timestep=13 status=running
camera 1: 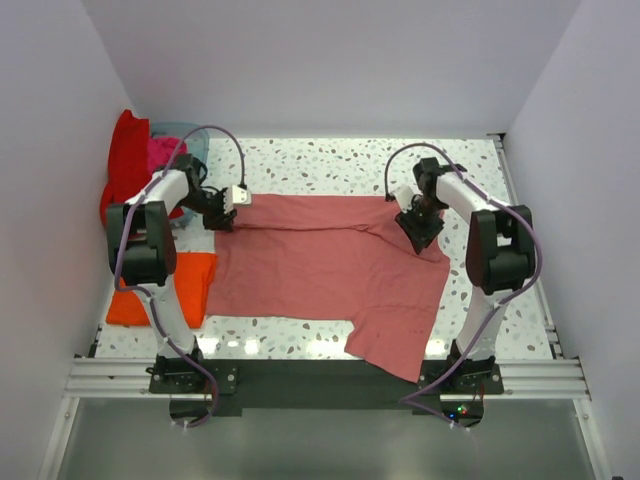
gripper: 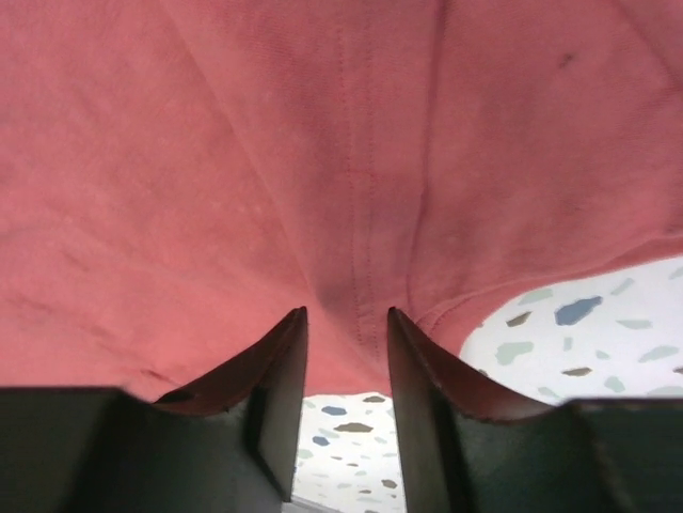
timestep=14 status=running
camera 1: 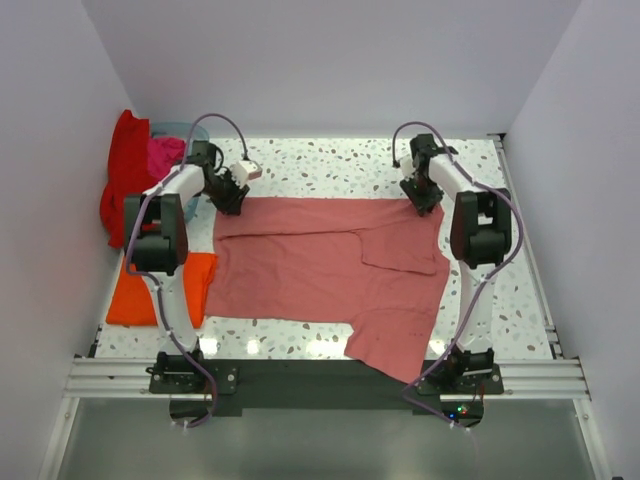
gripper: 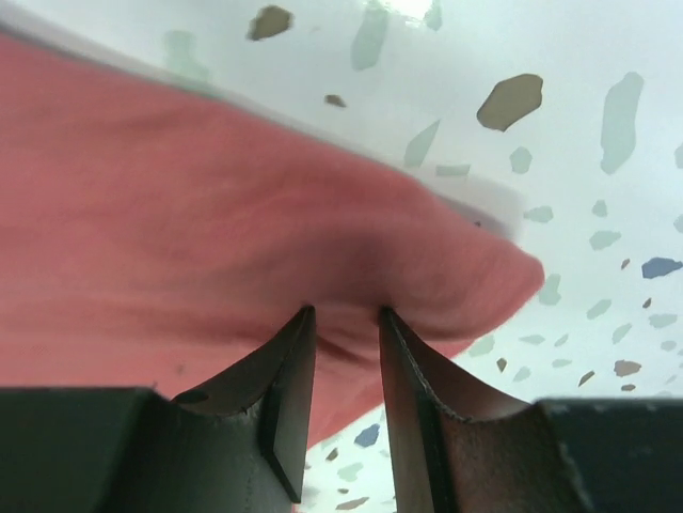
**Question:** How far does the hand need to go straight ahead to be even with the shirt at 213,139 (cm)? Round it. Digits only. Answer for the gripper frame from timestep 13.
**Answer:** 4

